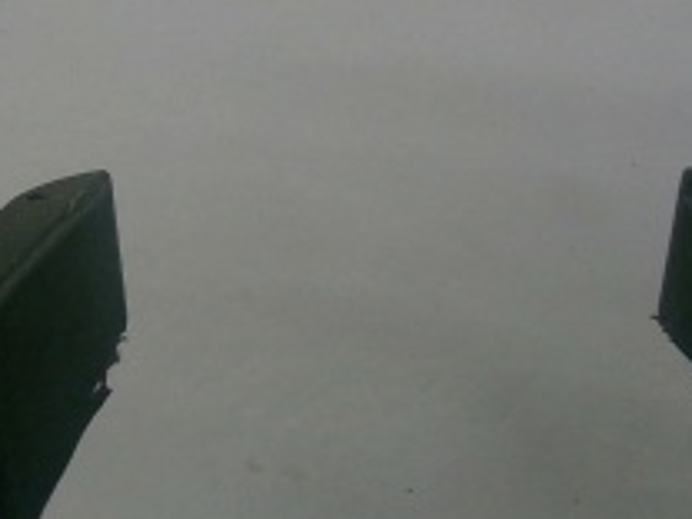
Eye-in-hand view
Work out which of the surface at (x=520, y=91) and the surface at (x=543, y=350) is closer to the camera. The surface at (x=543, y=350)
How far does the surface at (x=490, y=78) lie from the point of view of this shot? 16.5cm
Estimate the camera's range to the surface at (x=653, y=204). 14.7cm
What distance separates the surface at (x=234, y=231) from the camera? 15.0cm
